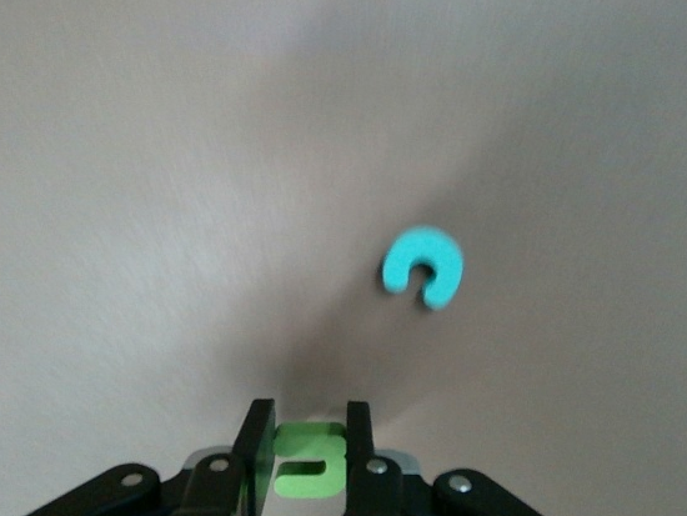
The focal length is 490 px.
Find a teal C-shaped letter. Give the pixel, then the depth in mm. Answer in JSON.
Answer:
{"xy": [422, 266], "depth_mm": 160}

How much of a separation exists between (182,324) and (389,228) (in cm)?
7.6

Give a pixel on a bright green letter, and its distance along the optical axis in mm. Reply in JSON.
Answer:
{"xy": [309, 461], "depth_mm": 153}

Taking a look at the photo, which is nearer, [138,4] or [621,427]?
[138,4]

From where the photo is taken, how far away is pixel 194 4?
145 millimetres

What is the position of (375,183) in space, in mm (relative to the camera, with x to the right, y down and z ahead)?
(10, -24, 155)

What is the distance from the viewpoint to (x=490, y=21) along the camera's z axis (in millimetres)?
146

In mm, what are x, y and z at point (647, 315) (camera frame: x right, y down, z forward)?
(103, 19, 163)

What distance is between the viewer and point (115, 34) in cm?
14.6

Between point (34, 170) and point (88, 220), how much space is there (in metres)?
0.023

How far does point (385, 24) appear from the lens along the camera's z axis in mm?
146

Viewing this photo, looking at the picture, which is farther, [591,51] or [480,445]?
[480,445]

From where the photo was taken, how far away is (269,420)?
14.9 cm

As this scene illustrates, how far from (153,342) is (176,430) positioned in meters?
0.033

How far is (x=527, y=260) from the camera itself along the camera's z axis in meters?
0.160

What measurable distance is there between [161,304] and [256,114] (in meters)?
0.070

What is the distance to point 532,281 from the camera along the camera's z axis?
0.161 metres

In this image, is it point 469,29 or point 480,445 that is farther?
point 480,445

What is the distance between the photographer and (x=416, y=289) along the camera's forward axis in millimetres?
161
